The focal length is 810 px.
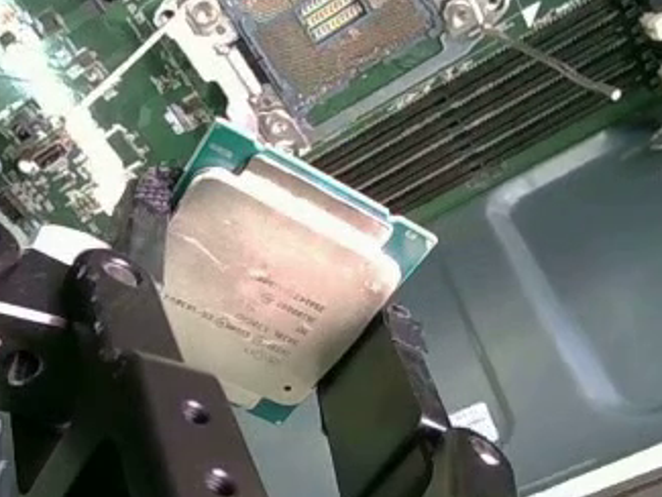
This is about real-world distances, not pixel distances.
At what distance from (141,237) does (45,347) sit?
35mm

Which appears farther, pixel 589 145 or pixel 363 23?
pixel 589 145

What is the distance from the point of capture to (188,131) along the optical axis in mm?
296

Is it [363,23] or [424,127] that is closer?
[363,23]

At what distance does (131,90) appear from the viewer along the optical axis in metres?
0.29

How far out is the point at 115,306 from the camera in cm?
10.4

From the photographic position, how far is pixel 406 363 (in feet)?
0.48

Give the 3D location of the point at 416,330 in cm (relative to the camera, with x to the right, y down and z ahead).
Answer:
(1.6, 1.6, 15.8)

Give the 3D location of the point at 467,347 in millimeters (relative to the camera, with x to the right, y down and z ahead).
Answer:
(43, 32, 264)

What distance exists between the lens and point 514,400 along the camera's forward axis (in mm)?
237

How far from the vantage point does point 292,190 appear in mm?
148

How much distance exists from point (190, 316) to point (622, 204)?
186mm

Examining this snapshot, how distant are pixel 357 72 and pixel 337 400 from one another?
16.3 cm

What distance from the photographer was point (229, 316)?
151 millimetres

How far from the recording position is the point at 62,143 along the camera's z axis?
0.29m

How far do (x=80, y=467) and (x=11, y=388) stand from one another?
0.02 m

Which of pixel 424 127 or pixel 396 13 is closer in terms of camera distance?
pixel 396 13

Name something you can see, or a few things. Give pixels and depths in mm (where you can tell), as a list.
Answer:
- cpu (282, 300): 150 mm
- thin wire lever (559, 66)
